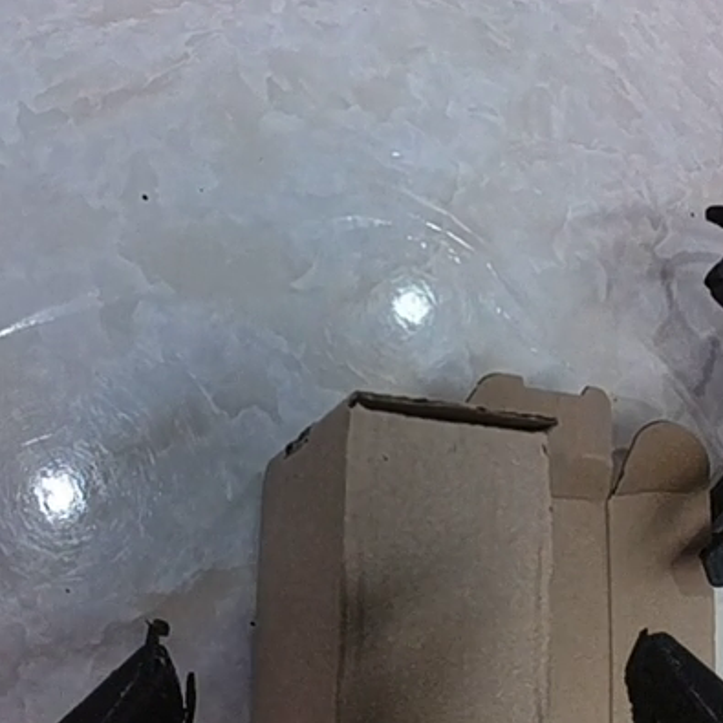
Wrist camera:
Does the end effector need a leftward or rightward shift to align with the box at (462,584)?
A: left
B: right
B
Estimate how much forward motion is left before the fingertips come level with the box at (462,584).
A: 2.1 cm
B: 3.5 cm
B
